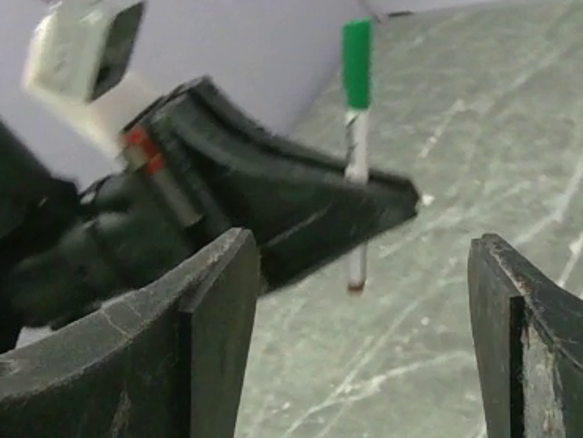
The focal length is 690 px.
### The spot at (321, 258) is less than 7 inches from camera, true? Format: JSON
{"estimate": false}

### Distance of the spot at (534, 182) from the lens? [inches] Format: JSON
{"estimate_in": 22}

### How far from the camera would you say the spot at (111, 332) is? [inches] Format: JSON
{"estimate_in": 4}

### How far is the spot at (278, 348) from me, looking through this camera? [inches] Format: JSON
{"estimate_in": 26}

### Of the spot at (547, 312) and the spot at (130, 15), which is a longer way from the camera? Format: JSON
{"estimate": "spot at (130, 15)"}

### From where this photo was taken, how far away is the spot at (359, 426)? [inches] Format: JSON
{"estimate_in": 21}

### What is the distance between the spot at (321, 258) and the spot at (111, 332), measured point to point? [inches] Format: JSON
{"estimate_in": 9}

